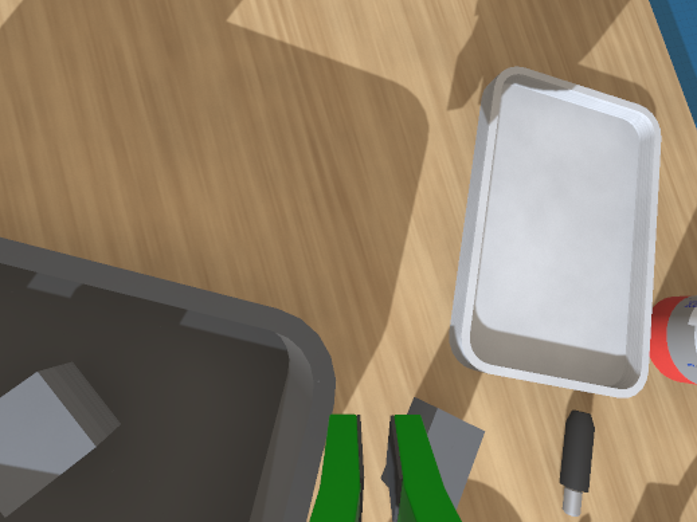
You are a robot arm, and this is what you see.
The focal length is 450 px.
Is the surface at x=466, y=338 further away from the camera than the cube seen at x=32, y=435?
yes

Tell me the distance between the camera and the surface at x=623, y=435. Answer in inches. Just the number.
10.8

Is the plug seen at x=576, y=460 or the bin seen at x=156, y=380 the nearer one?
bin

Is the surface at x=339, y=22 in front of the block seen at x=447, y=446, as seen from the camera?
no

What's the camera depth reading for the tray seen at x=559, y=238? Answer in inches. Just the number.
10.8

